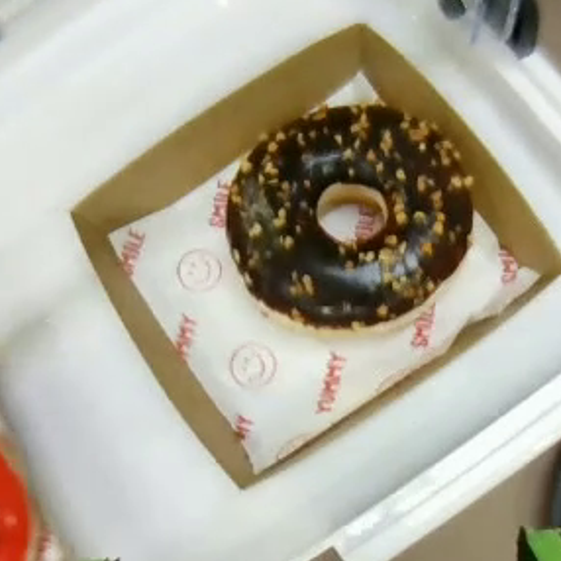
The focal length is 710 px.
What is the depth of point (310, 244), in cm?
25.2
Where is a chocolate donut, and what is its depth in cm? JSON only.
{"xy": [377, 155], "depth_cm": 25.6}
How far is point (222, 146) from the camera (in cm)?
28.5
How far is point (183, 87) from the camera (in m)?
0.305
